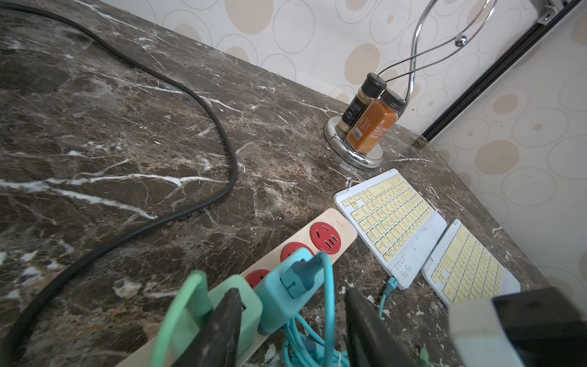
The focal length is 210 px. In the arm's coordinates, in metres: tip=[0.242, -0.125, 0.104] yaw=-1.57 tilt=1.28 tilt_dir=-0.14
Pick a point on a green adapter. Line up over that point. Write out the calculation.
Green adapter: pixel (250, 305)
Spot straight below the gripper: (263, 319)
Error right in the picture ≈ -0.012 m
Error up in the picture ≈ 0.002 m
Picture right, in the arm's axes = (cos(yaw), sin(yaw)) = (cos(-1.57), sin(-1.57)) = (0.001, -1.000)
Picture up, in the arm's axes = (-sin(yaw), cos(yaw)) = (1.000, 0.001)
Move = error right × picture right + error up × picture up = -0.012 × (0.001, -1.000) + 0.002 × (1.000, 0.001) = (0.002, 0.012) m
Goal = tip + move = (0.242, -0.125) + (0.002, 0.012) = (0.244, -0.113) m
Distance to move = √(0.002² + 0.012²) = 0.012 m
Lined up already (within 0.02 m)? 0.012 < 0.02, so yes
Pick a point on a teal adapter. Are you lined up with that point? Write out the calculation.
Teal adapter: pixel (286, 286)
Spot straight below the gripper: (263, 319)
Error right in the picture ≈ 0.007 m
Error up in the picture ≈ 0.014 m
Picture right, in the arm's axes = (cos(yaw), sin(yaw)) = (cos(-1.57), sin(-1.57)) = (0.001, -1.000)
Picture up, in the arm's axes = (-sin(yaw), cos(yaw)) = (1.000, 0.001)
Move = error right × picture right + error up × picture up = 0.007 × (0.001, -1.000) + 0.014 × (1.000, 0.001) = (0.014, -0.007) m
Goal = tip + move = (0.242, -0.125) + (0.014, -0.007) = (0.256, -0.132) m
Distance to move = √(0.014² + (-0.007)²) = 0.016 m
Lined up (within 0.02 m)? 0.016 < 0.02, so yes
